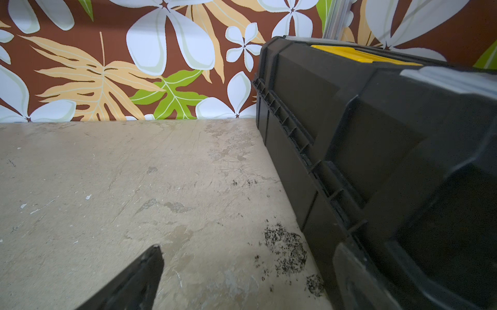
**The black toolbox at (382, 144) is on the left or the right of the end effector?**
right

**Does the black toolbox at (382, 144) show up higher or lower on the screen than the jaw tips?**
higher

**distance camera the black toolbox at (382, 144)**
4.2 inches

